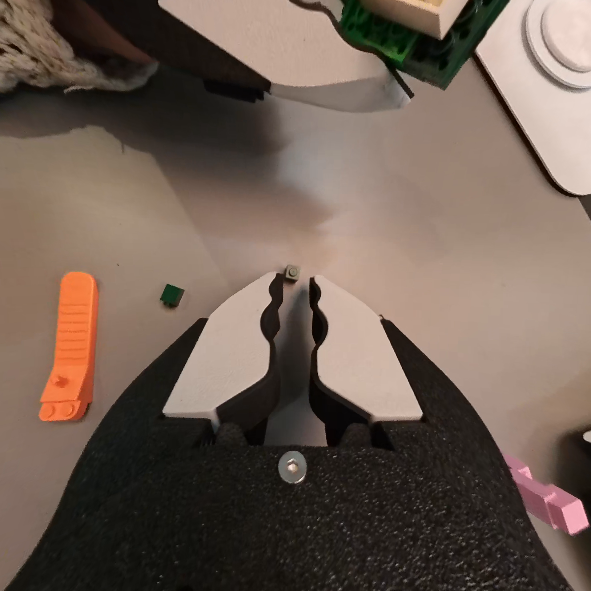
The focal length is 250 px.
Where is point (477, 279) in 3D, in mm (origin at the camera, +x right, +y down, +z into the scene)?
(128, -11, 175)

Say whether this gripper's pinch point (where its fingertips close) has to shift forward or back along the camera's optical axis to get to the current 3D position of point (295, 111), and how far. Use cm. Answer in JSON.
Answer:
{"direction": "forward", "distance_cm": 2.1}

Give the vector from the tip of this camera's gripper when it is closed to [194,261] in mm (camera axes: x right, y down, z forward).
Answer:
(-59, -10, 2)

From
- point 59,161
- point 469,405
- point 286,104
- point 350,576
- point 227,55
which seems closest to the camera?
point 350,576

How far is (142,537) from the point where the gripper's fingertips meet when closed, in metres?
0.117

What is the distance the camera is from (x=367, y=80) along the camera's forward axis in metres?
0.090

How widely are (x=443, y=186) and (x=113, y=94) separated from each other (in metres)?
0.220

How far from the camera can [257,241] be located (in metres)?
0.152

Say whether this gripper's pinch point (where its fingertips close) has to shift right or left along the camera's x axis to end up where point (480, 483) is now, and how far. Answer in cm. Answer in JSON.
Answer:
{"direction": "right", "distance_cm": 3.8}

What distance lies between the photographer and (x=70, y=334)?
12.6cm

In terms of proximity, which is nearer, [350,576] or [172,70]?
[350,576]

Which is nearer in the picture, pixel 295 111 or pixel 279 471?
pixel 279 471

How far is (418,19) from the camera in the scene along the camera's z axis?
0.074m

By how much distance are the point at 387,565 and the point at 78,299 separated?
159 mm

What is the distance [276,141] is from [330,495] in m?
0.179

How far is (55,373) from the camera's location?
12.2 cm

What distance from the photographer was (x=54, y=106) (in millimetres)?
140

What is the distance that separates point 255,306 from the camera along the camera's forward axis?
0.328ft

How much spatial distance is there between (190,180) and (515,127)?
24.7 cm

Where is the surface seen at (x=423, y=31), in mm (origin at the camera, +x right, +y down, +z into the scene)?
(40, -82, 77)

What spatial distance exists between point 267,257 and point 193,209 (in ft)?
0.172

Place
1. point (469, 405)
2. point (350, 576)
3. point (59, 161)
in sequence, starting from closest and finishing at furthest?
1. point (350, 576)
2. point (469, 405)
3. point (59, 161)

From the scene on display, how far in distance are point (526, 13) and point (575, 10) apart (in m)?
0.040

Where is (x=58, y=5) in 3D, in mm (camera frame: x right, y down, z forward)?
(-98, -119, 102)

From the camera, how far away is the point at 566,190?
0.625ft

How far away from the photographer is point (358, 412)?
6.4 cm

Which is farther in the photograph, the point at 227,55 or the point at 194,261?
the point at 194,261
